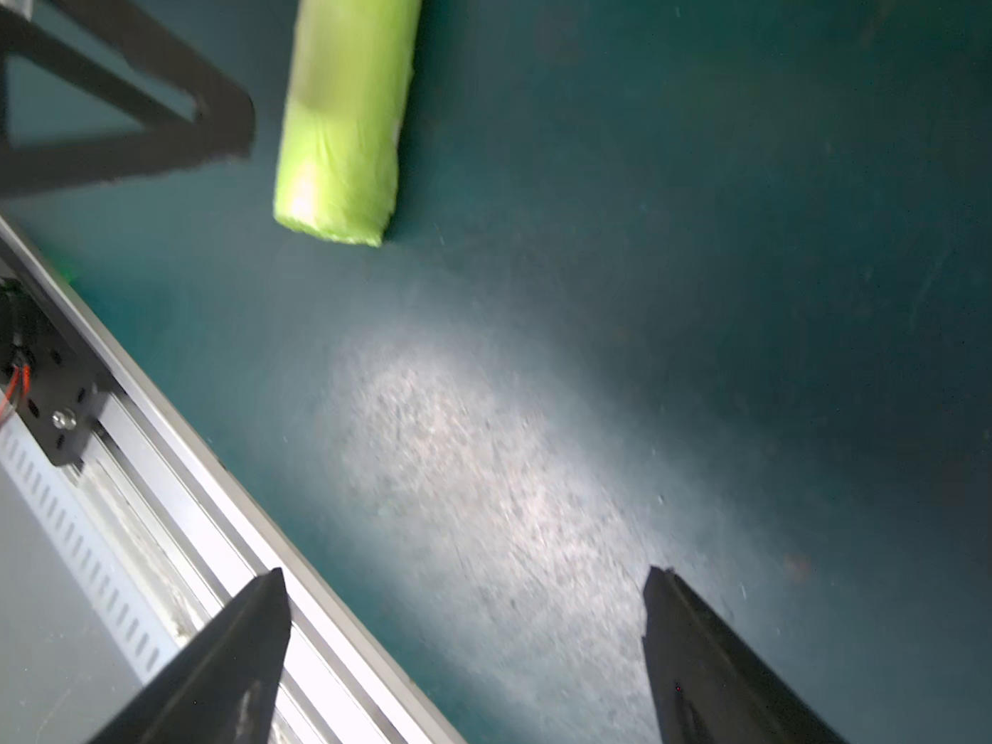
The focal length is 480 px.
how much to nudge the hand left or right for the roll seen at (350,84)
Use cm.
5 cm to the left.

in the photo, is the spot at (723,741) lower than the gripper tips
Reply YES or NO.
YES.

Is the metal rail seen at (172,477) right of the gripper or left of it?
From what I can see, left.

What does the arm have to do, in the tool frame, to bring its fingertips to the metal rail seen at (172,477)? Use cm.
Shift 17 cm to the left, 11 cm down and 15 cm forward.

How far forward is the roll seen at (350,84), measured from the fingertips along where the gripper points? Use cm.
Around 15 cm to go.

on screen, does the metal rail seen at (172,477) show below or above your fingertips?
In the image, the metal rail seen at (172,477) is above the fingertips.

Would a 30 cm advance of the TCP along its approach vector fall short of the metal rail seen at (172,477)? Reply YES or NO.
NO

